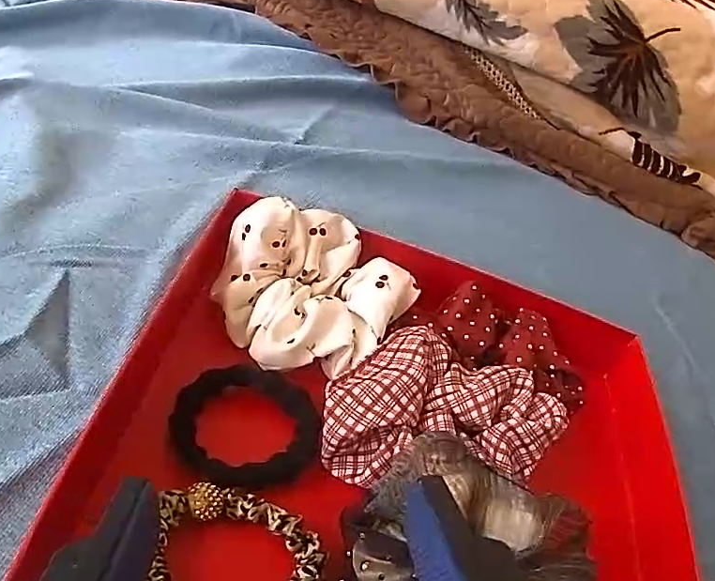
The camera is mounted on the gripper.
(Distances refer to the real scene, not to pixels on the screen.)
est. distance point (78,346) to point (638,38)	51.2 cm.
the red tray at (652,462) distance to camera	24.4 cm.
